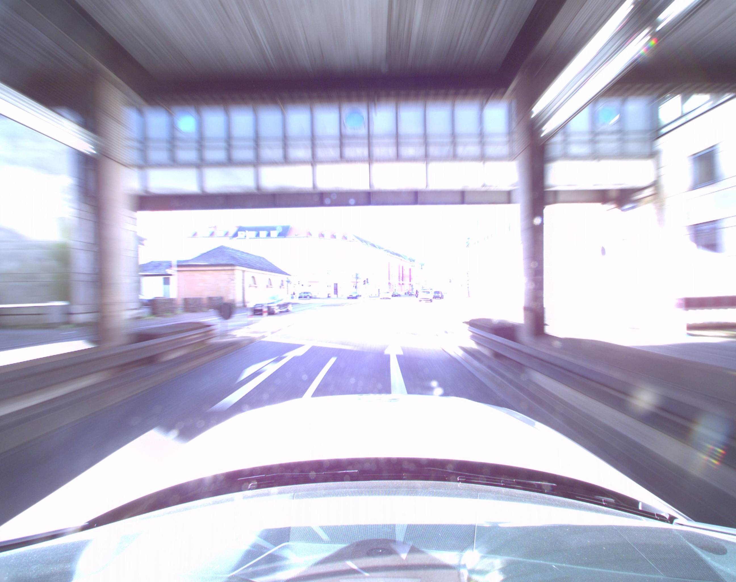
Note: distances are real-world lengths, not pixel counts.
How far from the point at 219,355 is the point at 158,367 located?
169 centimetres

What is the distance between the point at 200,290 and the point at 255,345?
19037 mm

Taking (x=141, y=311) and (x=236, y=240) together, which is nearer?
(x=141, y=311)

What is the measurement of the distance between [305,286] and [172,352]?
63468 millimetres

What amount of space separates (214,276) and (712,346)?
2714 centimetres

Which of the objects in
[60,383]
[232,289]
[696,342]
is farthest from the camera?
[232,289]

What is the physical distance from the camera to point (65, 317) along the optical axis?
11.2 m

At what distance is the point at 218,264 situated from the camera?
23.1 metres

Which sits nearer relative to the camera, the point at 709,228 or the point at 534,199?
the point at 534,199

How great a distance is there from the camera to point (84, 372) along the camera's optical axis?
4021mm

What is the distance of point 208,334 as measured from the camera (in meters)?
7.16

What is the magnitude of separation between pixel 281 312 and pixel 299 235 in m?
53.3

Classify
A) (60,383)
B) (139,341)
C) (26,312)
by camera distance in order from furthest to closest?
1. (26,312)
2. (139,341)
3. (60,383)

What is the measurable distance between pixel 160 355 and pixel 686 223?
17506 millimetres

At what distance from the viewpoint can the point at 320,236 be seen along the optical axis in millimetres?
71919

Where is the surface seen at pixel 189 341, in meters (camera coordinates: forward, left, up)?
(6.36, 4.23, -1.18)

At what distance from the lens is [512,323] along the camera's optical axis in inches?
224

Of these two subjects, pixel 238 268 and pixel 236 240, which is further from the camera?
pixel 236 240

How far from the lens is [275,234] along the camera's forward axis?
68908 millimetres

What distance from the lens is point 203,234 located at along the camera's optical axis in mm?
69497

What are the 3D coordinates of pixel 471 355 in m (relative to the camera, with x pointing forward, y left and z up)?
(5.79, -2.07, -1.38)

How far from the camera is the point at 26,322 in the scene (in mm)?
11188

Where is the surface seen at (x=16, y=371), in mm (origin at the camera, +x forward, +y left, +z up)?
(3283, 4253, -969)
